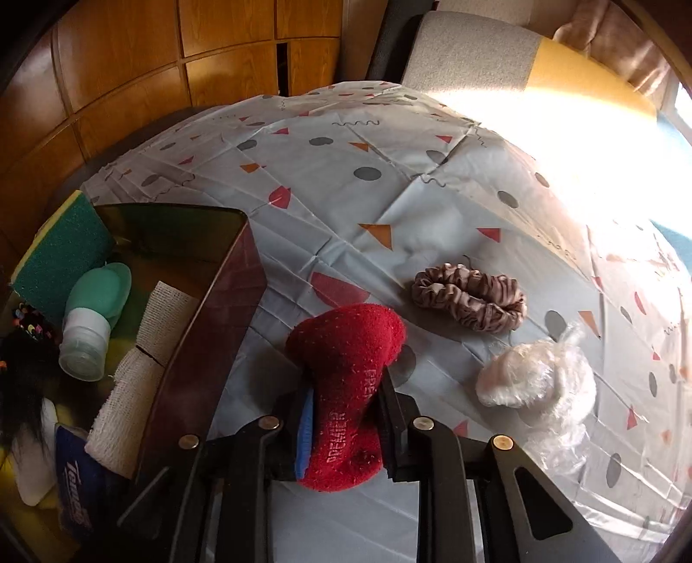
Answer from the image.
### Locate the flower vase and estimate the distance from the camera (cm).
not visible

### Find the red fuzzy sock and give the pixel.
(350, 342)

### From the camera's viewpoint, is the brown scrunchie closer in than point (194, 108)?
yes

